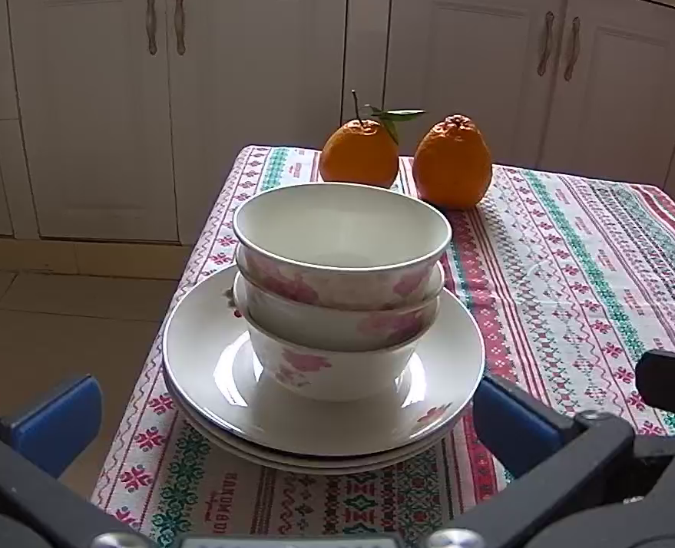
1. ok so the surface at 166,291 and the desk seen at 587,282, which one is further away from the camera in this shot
The surface at 166,291.
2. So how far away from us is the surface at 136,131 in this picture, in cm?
117.4 centimetres.
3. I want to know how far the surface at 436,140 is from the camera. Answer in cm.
53.6 centimetres.
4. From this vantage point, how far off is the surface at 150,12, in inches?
40.6 inches.
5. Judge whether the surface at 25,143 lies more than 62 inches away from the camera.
No.
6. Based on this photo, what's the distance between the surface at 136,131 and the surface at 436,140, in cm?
85.3 centimetres.
